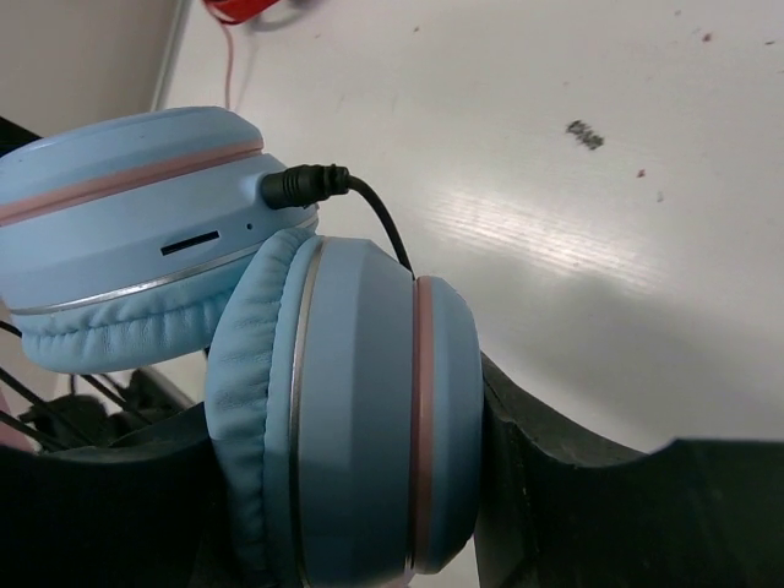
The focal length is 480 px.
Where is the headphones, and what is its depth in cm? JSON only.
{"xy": [148, 254], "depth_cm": 10.4}
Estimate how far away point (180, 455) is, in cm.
6.5
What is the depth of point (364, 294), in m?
0.095
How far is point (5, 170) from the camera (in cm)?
10.7
